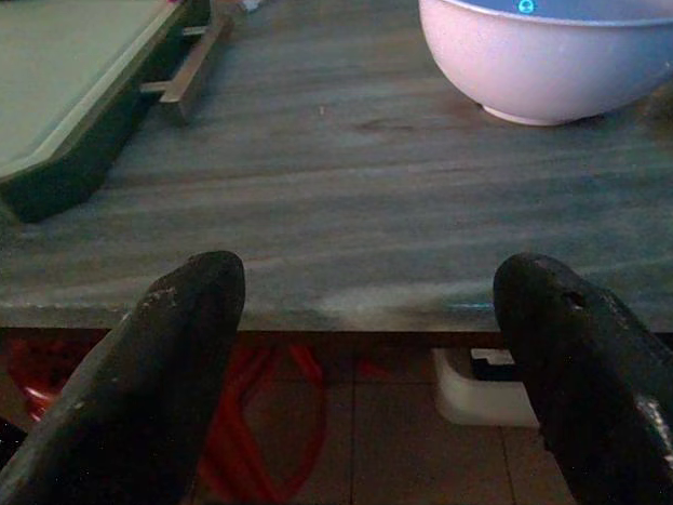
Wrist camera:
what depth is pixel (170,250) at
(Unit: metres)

Depth: 0.18 metres.

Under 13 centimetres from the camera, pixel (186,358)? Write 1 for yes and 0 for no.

1

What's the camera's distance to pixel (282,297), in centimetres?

Roughly 16 centimetres.

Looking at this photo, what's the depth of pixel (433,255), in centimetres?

It's about 17 centimetres away.

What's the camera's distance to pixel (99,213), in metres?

It's 0.19 metres away.

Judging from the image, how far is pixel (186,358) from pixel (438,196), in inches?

approx 6 inches

